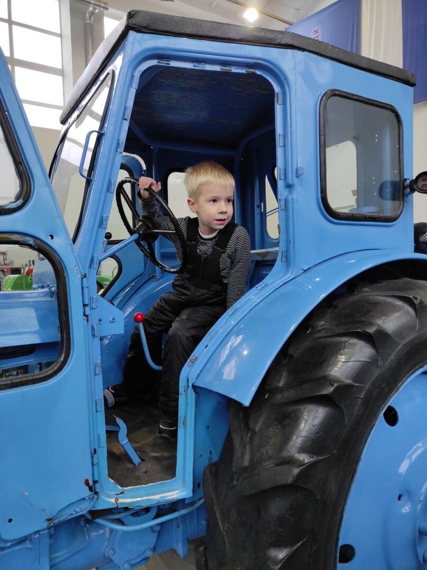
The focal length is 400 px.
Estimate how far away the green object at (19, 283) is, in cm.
235.2
